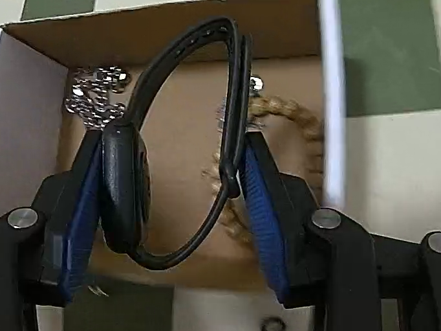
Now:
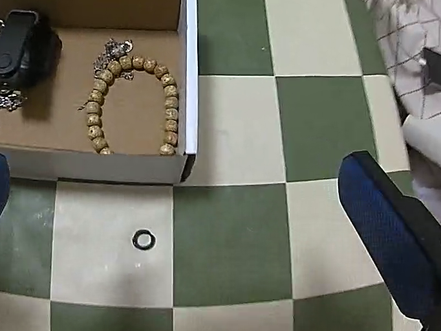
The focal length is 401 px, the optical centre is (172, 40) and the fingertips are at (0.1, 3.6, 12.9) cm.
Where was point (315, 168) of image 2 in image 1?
out of view
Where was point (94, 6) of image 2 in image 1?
[205, 44]
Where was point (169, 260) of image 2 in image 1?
out of view
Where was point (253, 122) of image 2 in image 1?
[420, 181]
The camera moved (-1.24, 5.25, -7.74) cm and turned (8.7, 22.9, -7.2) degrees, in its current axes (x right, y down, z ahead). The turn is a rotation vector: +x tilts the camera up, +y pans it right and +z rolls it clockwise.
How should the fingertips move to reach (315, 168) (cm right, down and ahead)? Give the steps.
Match in image 1: out of view, so can't triangulate
Estimated depth ≈ 24.7 cm
Right of the camera ≈ 9.6 cm
Down from the camera ≈ 8.6 cm
From the fingertips = (right, down, depth) − fingertips = (9.6, 8.6, 24.7) − (0.1, 3.6, 12.9) = (9.5, 5.0, 11.8) cm
Between the fingers? no
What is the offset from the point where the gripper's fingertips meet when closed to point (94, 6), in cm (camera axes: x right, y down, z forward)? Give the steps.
Match in image 1: (205, 44)
Lens distortion: small
With the camera's turn undone = (205, 44) rotated by (-8.7, -22.9, 7.2) degrees = (35, 102)
Parallax in y = 102 − 6 = 96 px
Pixels from centre = 102 − 40 = 62 px
Depth = (focal length × move down − pixels from centre × move ahead) ÷ parallax = (401 × 5.25 − 62 × (-7.74)) ÷ 96 = (2105.25 − (-479.88)) ÷ 96 = 2585.13 ÷ 96 = 26.9 cm
Right of the camera = (x − centre x) × depth ÷ focal length = (94 − 172) × 26.9 ÷ 401 = -5.2 cm
Down from the camera = (y − centre y) × depth ÷ focal length = (6 − 40) × 26.9 ÷ 401 = -2.3 cm
From the fingertips = (right, down, depth) − fingertips = (-5.2, -2.3, 26.9) − (0.1, 3.6, 12.9) = (-5.3, -5.9, 14.0) cm
Between the fingers? no
